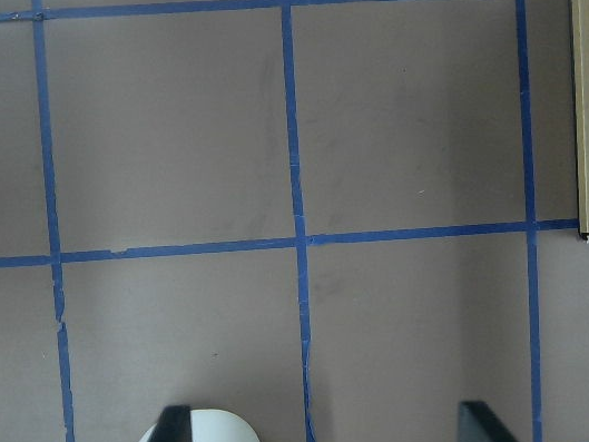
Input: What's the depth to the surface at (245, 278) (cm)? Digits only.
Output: 51.8
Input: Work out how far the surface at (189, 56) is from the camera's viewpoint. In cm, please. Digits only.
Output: 50.6
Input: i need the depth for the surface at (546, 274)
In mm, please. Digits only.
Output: 533
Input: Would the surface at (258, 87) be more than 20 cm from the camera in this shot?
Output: yes
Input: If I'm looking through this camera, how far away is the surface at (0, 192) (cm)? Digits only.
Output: 50.0
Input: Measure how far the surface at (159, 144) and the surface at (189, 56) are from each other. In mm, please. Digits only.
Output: 91
